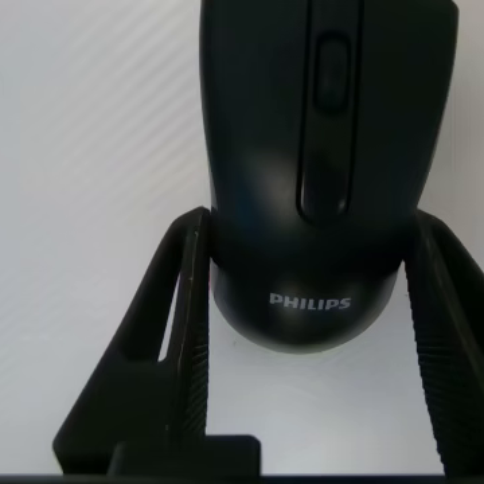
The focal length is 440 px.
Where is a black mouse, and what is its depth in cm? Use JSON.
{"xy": [327, 69], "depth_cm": 8.9}
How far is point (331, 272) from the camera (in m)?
0.104
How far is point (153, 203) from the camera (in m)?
0.160
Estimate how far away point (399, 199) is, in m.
0.101
